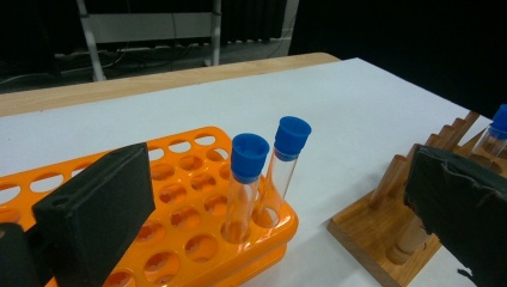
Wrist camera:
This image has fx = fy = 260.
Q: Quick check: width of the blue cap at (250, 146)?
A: 1.4 centimeters.
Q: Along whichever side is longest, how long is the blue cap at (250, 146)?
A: 2.1 centimeters.
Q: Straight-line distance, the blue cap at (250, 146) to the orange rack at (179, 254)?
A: 7.6 centimeters.
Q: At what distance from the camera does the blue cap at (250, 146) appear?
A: 11.3 centimeters.
